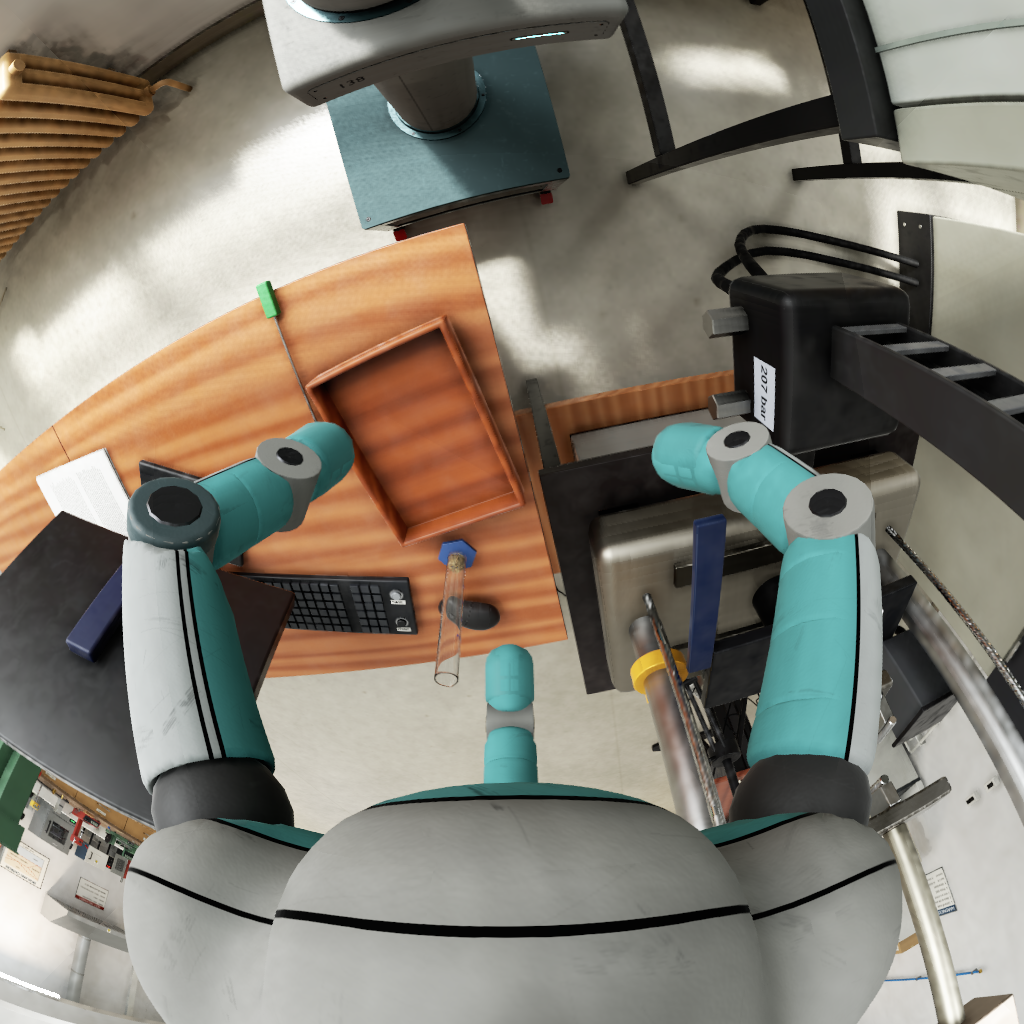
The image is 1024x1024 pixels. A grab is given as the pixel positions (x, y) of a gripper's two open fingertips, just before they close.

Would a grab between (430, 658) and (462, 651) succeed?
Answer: Yes

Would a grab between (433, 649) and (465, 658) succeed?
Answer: Yes

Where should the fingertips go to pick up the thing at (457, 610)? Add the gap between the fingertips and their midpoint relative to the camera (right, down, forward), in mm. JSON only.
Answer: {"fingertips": [[428, 656], [467, 660]], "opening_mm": 50, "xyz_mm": [-81, 186, 556]}

